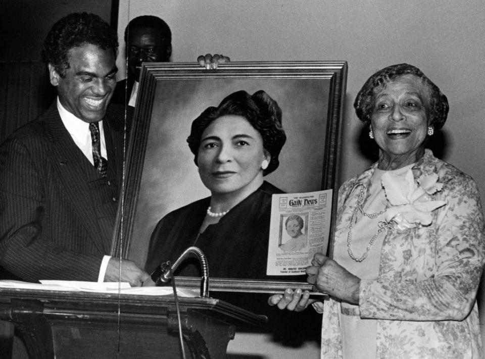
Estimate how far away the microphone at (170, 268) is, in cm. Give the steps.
Opposite edges: (151, 273), (209, 273)
Real size parallel to the image plane ~ 19.8 cm
Size in pixels = 209 - 151 = 58 px
Focal length ~ 800 px
Depth = focal length * real size / size in pixels = 800 * 19.8 / 58 = 273.1 cm
